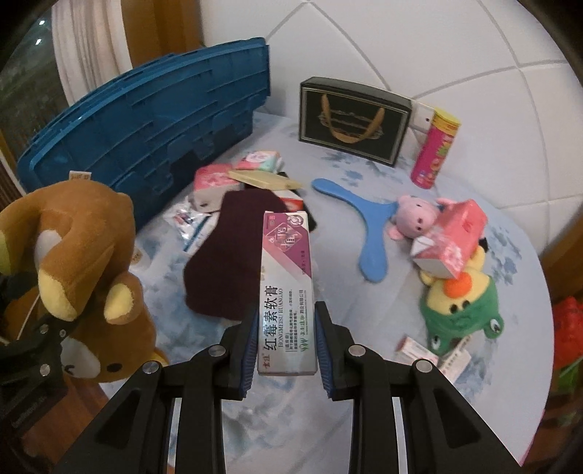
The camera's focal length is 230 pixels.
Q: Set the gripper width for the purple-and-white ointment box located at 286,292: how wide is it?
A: About 0.030 m across.
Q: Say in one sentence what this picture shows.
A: A black gripper holds a slim box with Chinese writing above a pale table scattered with soft toys, packages and other items.
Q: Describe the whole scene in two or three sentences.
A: A pale, patterned table holds a mix of packages, soft toys, a blue spoon-shaped item and a dark box, with a large blue ridged container at the upper left. White padded panels stand behind the table. In front, black gripper fingers hold a narrow box, and a brown plush toy is held by another dark mechanical part at the left edge.
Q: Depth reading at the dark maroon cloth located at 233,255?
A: The depth is 0.310 m.
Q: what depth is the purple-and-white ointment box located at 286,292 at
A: It's about 0.121 m away.
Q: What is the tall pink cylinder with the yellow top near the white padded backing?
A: A can-shaped container
